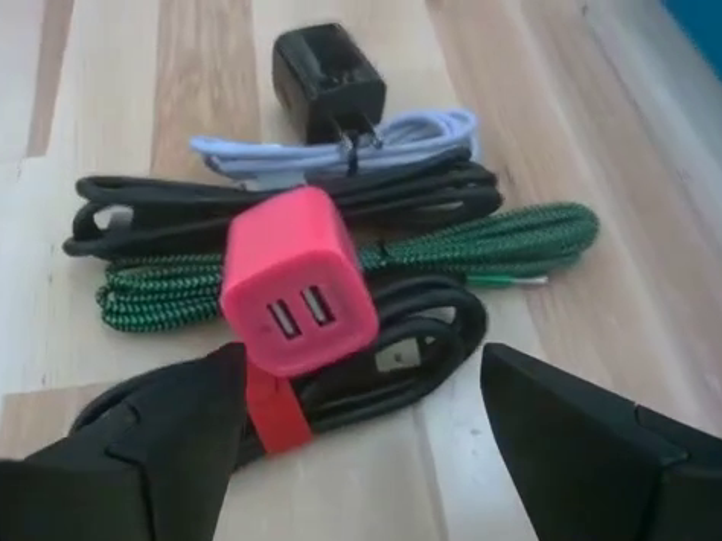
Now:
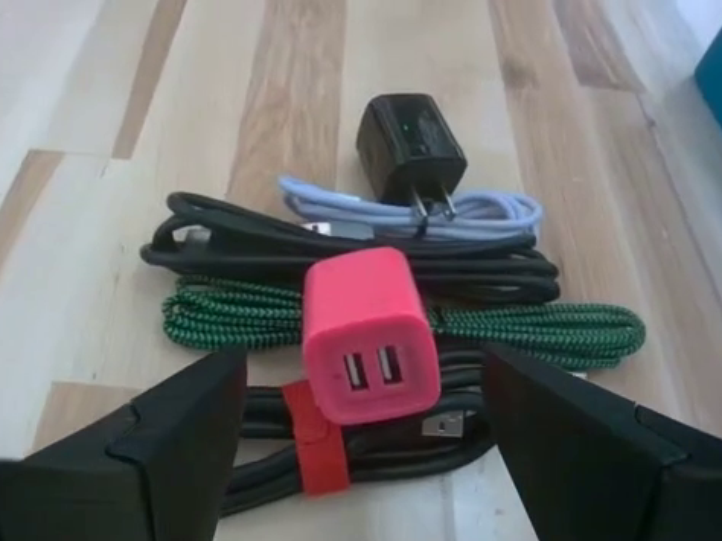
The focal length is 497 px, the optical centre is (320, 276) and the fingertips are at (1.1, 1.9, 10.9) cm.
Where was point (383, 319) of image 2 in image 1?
[298, 260]
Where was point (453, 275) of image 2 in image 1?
[389, 203]
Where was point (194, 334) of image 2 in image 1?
[132, 318]
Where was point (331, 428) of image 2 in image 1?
[278, 384]
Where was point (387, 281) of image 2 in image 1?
[305, 221]
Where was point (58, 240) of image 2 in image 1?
out of view
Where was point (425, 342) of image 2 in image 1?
[350, 275]
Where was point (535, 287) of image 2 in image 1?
[477, 199]
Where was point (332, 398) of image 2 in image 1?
[267, 351]
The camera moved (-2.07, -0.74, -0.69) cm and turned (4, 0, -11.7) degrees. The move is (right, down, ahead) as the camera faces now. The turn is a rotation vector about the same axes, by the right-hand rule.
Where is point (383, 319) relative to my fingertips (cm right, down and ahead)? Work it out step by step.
Same point in image 1: (298, 260)
Lens distortion: small
Without the rotation = (298, 260) rotated by (-4, 0, 11.7) degrees = (298, 290)
Shift in x = 298 - 383 = -85 px
Pixels from centre = 298 - 320 = -22 px
Depth = (focal length × move right - pixels from centre × move ahead) / shift = (497 × (-2.07) - (-22) × (-0.69)) / (-85) = (-1028.79 - 15.18) / (-85) = -1043.97 / (-85) = 12.3 cm
Right of the camera = (x - centre x) × depth / focal length = (383 - 320) × 12.3 / 497 = 1.6 cm
Down from the camera = (y - centre y) × depth / focal length = (319 - 276) × 12.3 / 497 = 1.1 cm
From the fingertips = (right, down, depth) - fingertips = (1.6, 1.1, 12.3) - (1.1, 1.9, 10.9) = (0.5, -0.8, 1.4) cm
Would the fingertips close on that exact spot? no
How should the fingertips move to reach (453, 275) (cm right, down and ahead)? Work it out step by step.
Same point in image 1: (389, 203)
Lens distortion: small
Without the rotation = (389, 203) rotated by (-4, 0, 11.7) degrees = (398, 253)
Shift in x = 398 - 453 = -55 px
Pixels from centre = 398 - 320 = 78 px
Depth = (focal length × move right - pixels from centre × move ahead) / shift = (497 × (-2.07) - 78 × (-0.69)) / (-55) = (-1028.79 - (-53.82)) / (-55) = -974.97 / (-55) = 17.7 cm
Right of the camera = (x - centre x) × depth / focal length = (453 - 320) × 17.7 / 497 = 4.7 cm
Down from the camera = (y - centre y) × depth / focal length = (275 - 276) × 17.7 / 497 = 0.0 cm
From the fingertips = (right, down, depth) - fingertips = (4.7, 0.0, 17.7) - (1.1, 1.9, 10.9) = (3.6, -1.9, 6.8) cm
Would the fingertips close on that exact spot? no
